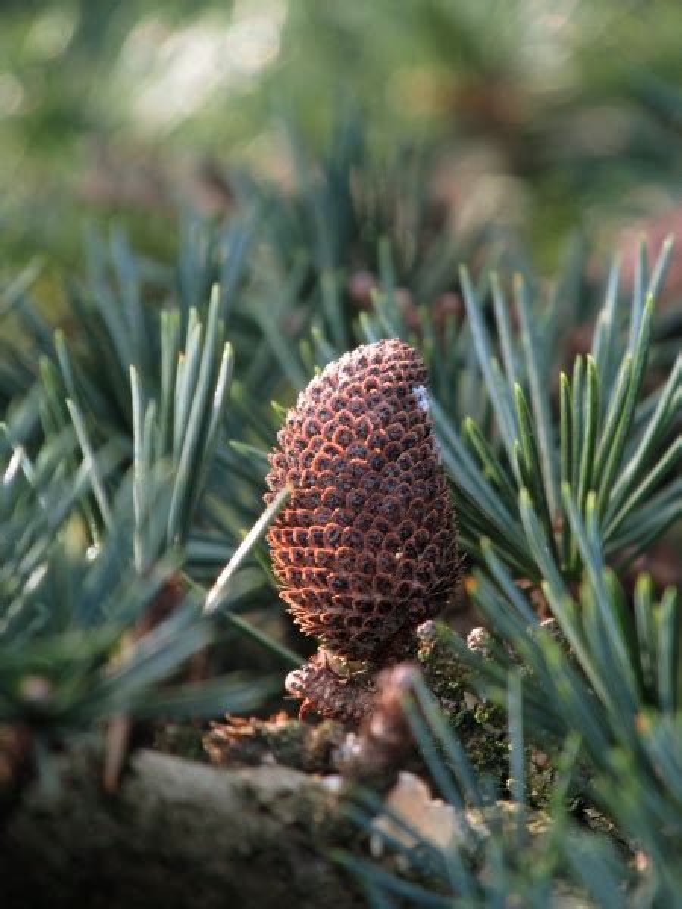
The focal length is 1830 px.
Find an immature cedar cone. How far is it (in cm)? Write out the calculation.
Pixel: (362, 508)
Edge pixels: (362, 347), (366, 662)
Apparent span = √((366 − 362)² + (662 − 347)²) = 315 px
True span ≈ 2.8 cm
Distance from the camera = focal length × true span ÷ apparent span = 1830 × 2.8 ÷ 315 = 16.3 cm
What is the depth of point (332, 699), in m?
0.161
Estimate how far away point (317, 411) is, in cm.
16.5
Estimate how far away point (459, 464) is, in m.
0.183
